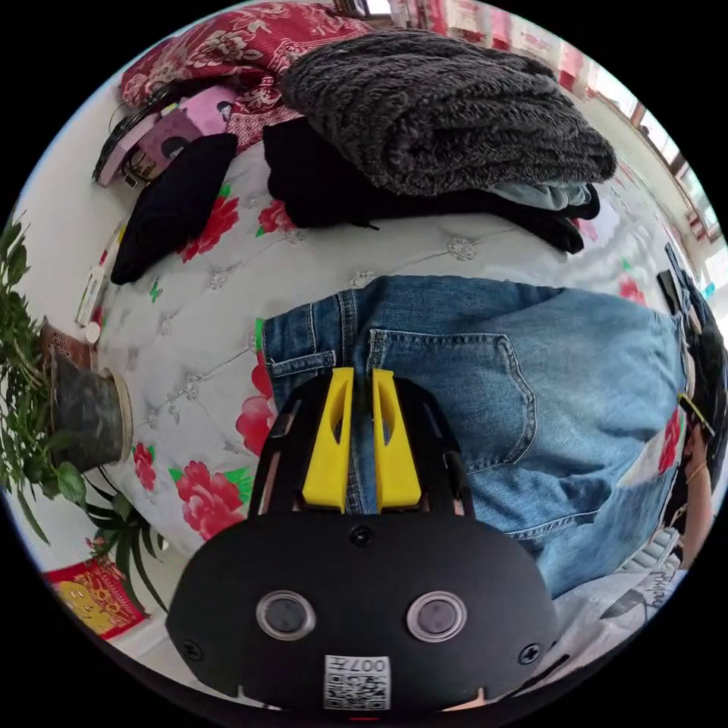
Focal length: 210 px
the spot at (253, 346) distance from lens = 19.4 cm
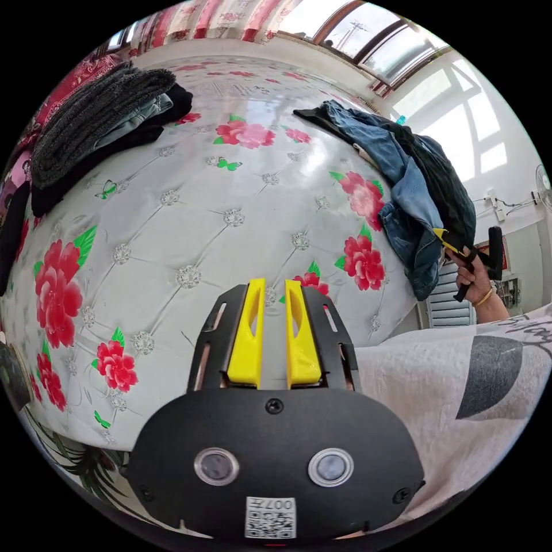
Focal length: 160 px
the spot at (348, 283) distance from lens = 27.8 cm
